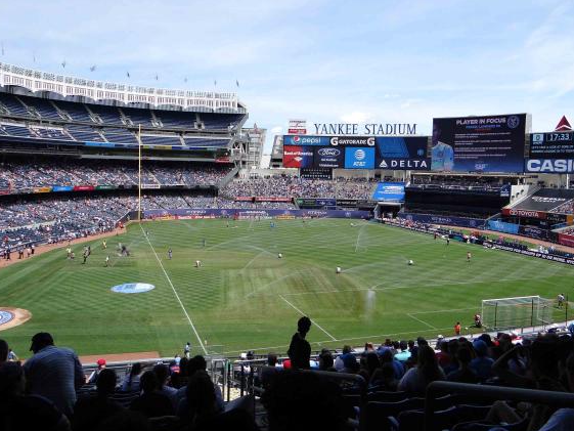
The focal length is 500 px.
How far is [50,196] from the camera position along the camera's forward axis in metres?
78.3

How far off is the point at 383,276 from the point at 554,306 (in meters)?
13.4

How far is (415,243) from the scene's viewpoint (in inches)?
2518

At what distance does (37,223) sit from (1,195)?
6904 mm

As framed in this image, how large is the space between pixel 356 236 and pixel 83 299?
42.4m

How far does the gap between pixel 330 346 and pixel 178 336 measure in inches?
327

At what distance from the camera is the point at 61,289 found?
36.3 metres

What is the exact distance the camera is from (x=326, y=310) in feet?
108

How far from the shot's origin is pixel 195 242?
61.0 m

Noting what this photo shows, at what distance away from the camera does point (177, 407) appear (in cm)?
700

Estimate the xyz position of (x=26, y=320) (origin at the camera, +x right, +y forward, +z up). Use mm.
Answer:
(-15215, 28812, -6147)

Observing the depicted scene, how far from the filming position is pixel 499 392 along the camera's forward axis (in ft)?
11.5

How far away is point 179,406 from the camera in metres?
6.38

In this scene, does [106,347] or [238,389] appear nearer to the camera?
[238,389]

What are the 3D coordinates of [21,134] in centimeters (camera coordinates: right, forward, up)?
(-4030, 7492, 1229)

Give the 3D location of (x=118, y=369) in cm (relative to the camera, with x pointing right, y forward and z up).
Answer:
(-555, 1628, -505)

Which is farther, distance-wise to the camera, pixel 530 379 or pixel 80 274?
pixel 80 274

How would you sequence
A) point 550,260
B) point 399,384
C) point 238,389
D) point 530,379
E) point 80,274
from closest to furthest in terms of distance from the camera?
1. point 530,379
2. point 399,384
3. point 238,389
4. point 80,274
5. point 550,260

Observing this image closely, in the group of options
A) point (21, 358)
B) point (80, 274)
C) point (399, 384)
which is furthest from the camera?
point (80, 274)

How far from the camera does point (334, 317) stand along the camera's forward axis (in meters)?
31.3

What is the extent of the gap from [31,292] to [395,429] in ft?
115

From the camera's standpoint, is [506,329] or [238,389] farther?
[506,329]

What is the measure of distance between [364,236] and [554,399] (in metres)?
66.4
